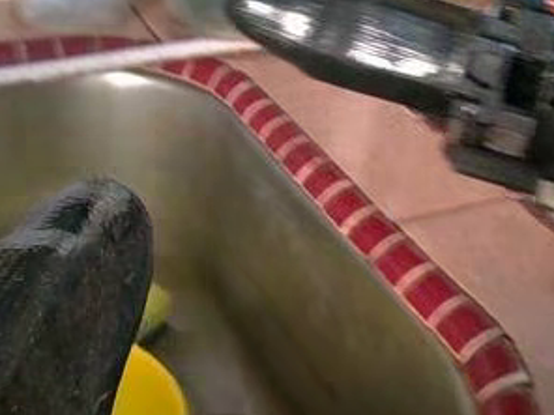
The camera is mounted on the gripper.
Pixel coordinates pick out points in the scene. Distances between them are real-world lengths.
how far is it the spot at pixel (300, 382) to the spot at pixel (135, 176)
154 mm
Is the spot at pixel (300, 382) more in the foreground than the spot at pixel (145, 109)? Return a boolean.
True
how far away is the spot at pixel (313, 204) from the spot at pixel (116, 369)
235 mm
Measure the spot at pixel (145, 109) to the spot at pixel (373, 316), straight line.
188 mm
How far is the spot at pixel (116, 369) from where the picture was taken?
93 mm
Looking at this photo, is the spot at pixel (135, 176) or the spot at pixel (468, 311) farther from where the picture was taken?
The spot at pixel (135, 176)
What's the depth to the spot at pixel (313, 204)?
324 mm
